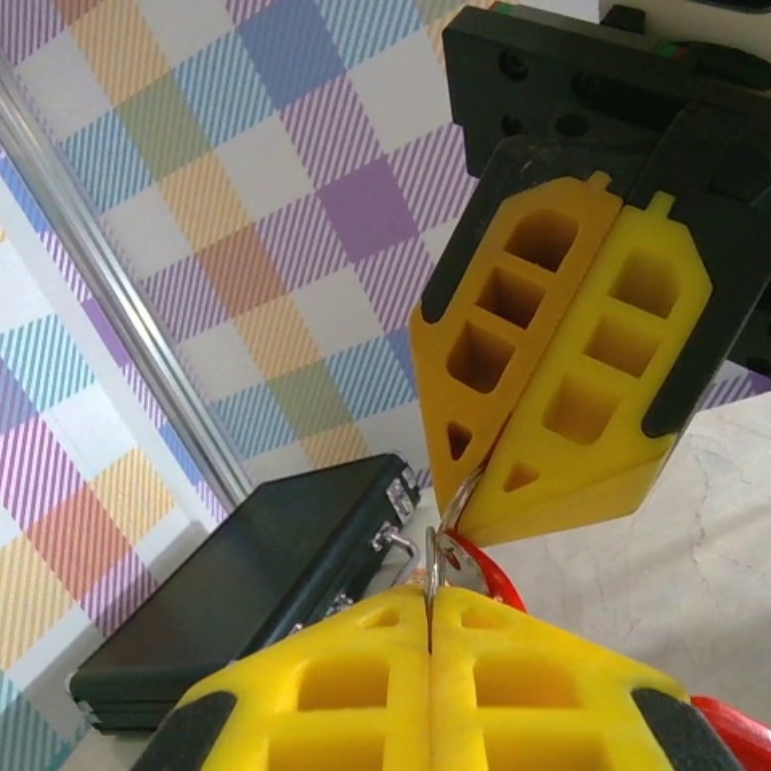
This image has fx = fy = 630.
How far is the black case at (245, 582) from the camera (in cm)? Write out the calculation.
Physical span ≈ 33.8 cm
Endpoints: (71, 694), (409, 478)
Apparent span = sqrt((409 - 71)^2 + (694 - 478)^2) = 401 px
Distance from the camera = focal length * physical span / apparent span = 630 * 33.8 / 401 = 53.1 cm
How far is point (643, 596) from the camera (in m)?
0.410
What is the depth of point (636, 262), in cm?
10.4
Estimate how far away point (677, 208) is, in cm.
10.1
